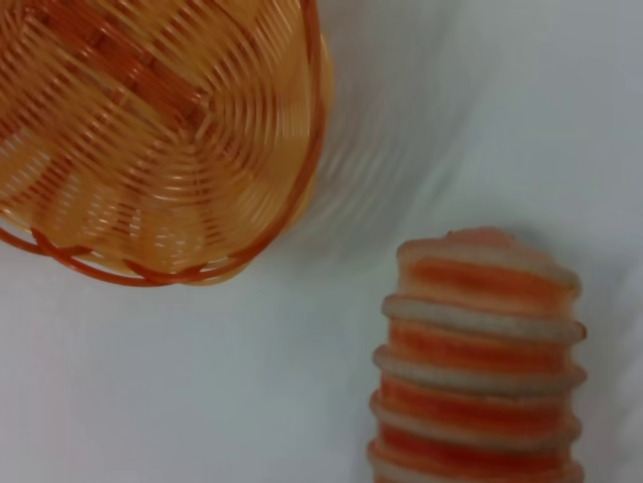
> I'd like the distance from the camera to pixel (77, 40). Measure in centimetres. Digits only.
20.9
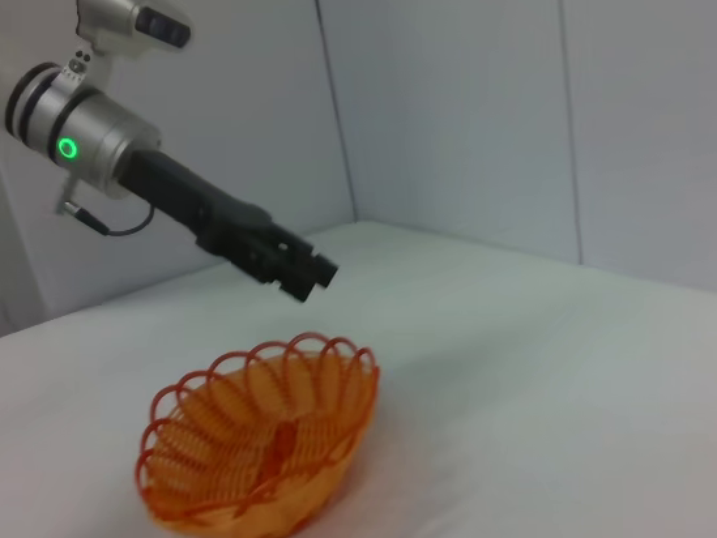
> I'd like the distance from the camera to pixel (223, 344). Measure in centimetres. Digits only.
67.4
